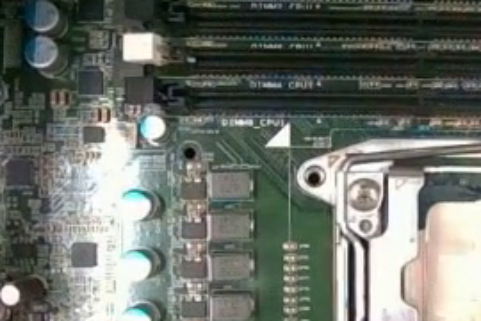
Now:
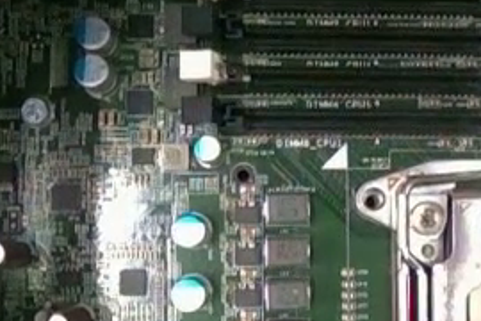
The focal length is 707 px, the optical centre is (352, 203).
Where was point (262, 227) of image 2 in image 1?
[208, 202]
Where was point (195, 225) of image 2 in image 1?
[141, 201]
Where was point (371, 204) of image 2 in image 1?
[313, 180]
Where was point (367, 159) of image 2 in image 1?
[309, 138]
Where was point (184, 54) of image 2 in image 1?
[127, 37]
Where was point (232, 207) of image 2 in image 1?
[179, 184]
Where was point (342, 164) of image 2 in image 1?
[285, 143]
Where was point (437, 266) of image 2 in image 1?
[374, 240]
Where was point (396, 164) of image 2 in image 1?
[337, 143]
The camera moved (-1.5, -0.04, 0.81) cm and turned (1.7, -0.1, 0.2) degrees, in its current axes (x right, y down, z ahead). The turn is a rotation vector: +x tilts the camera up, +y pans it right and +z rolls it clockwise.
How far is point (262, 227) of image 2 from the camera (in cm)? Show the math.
Match in image 1: (208, 202)
Lens distortion: small
Without the rotation = (208, 202) rotated by (-1.7, 0.1, -0.2) degrees = (209, 223)
Disparity in x = 209 - 262 = -53 px
Pixels from centre = 209 - 352 = -143 px
Depth = (focal length · move right - pixels from centre · move ahead) / disparity = (707 · (-1.5) - (-143) · 0.81) / (-53) = (-1060.5 - (-115.83)) / (-53) = -944.67 / (-53) = 17.8 cm
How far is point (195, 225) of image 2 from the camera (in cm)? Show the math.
Match in image 1: (141, 201)
Lens distortion: small
Without the rotation = (141, 201) rotated by (-1.7, 0.1, -0.2) degrees = (142, 223)
Disparity in x = 142 - 195 = -53 px
Pixels from centre = 142 - 352 = -210 px
Depth = (focal length · move right - pixels from centre · move ahead) / disparity = (707 · (-1.5) - (-210) · 0.81) / (-53) = (-1060.5 - (-170.1)) / (-53) = -890.4 / (-53) = 16.8 cm
